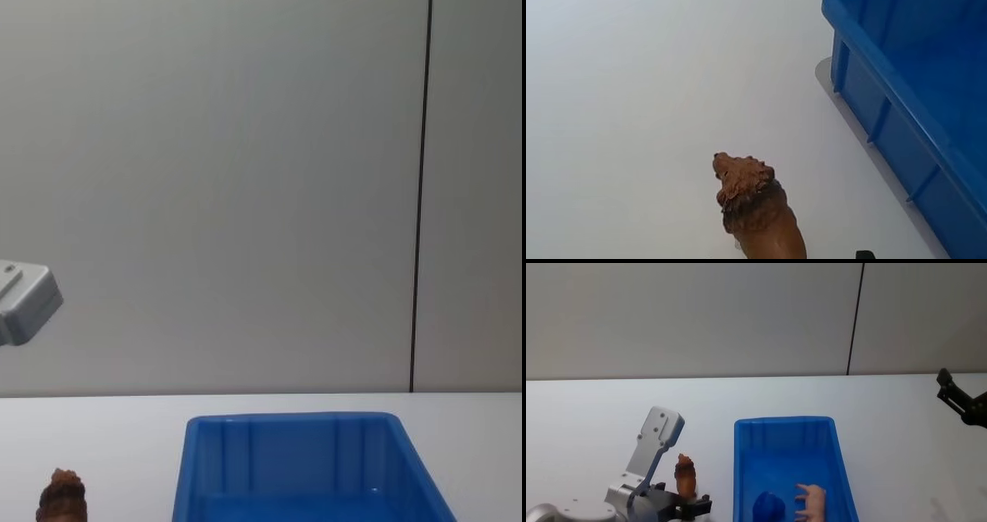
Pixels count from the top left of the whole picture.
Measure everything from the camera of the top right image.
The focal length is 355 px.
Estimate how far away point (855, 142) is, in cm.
23.6
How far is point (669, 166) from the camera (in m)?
0.232
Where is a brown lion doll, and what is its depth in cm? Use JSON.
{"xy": [768, 240], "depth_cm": 15.0}
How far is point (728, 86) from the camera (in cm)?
26.3
